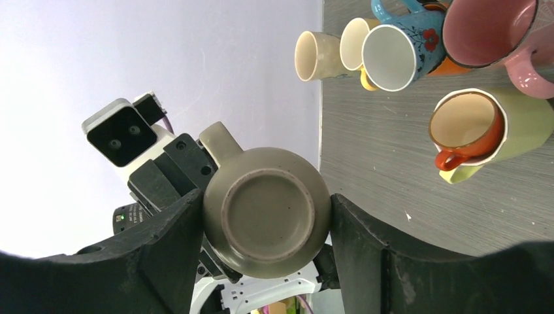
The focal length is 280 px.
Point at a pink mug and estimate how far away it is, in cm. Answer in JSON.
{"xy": [497, 31], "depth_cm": 28.9}
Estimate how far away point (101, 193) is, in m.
0.699
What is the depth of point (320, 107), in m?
0.778
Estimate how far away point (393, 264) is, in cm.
6.3
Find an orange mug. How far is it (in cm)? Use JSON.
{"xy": [466, 122], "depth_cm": 28.8}
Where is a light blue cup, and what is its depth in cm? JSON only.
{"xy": [402, 48], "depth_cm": 33.3}
